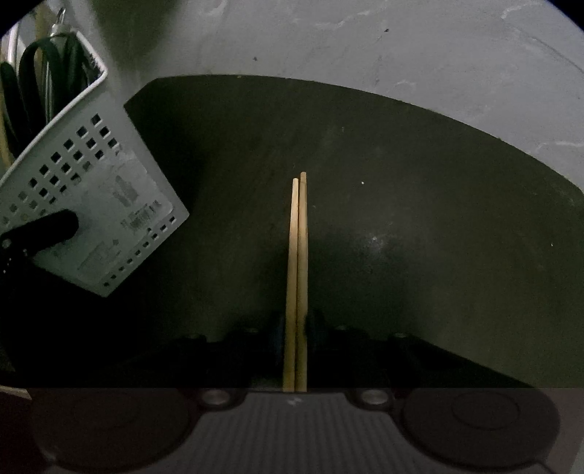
The distance from the camera to the point at (x=284, y=136) is 253 millimetres.
The distance between the lens and the point at (x=231, y=265) is 201 millimetres.
In the depth comparison of the point at (x=440, y=162) and the point at (x=289, y=98), the closer one is the point at (x=440, y=162).
Measured from the camera, the point at (x=307, y=194) is 216 millimetres away.
Between the point at (x=293, y=93) and the point at (x=391, y=29), the lens is nearest to the point at (x=391, y=29).
The distance from the point at (x=440, y=162) to the point at (x=289, y=98) is 182 millimetres.
